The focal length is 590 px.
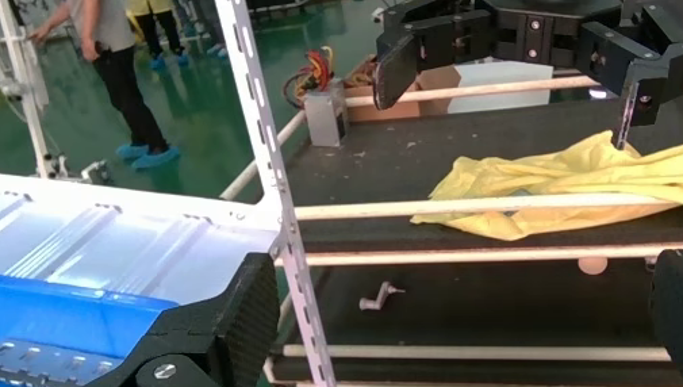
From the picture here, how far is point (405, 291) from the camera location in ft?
5.243

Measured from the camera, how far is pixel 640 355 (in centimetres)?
118.1

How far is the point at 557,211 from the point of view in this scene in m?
1.055

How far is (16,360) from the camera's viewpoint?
1.660 feet

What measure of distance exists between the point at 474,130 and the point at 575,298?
515 mm

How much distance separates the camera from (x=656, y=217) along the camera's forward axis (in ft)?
3.352

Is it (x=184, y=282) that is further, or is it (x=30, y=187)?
(x=30, y=187)

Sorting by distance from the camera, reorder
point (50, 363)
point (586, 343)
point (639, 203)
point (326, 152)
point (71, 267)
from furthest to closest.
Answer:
1. point (326, 152)
2. point (586, 343)
3. point (639, 203)
4. point (71, 267)
5. point (50, 363)

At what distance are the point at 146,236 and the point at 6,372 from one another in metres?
0.224

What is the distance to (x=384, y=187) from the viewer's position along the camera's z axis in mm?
1385

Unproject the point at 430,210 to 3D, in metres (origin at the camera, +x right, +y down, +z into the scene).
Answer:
(0.176, 0.033, 1.136)

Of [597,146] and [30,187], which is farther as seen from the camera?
[597,146]

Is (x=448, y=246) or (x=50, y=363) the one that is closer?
(x=50, y=363)

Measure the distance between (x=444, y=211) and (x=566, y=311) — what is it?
495 mm

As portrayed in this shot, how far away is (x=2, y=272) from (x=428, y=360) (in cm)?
91.3

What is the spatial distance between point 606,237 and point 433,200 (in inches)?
13.19

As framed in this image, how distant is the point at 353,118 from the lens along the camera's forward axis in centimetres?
180.3

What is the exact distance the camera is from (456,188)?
4.120 ft

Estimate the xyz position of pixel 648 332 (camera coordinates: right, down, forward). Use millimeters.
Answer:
(694, 312, 1228)

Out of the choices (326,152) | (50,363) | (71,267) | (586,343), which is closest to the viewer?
(50,363)

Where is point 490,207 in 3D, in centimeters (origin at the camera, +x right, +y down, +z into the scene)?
(28.3, 2.7, 109.1)

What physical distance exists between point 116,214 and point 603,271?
1231 millimetres

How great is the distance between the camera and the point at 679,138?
1253 mm
